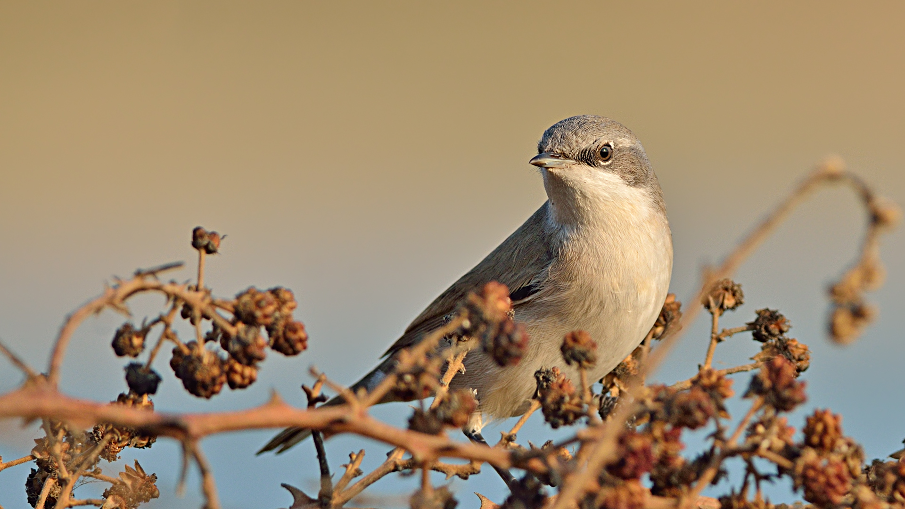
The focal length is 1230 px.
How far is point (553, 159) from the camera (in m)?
0.269
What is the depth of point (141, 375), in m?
0.158
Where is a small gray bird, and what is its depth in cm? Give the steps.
Position in the image: (562, 271)
Opposite edges: (261, 452), (649, 162)
Size in pixels = sqrt((649 - 261)^2 + (452 - 162)^2) = 484 px
True size: about 10.7 cm
Depth = focal length * true size / size in pixels = 1230 * 10.7 / 484 = 27.2 cm
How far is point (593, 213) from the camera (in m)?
0.272
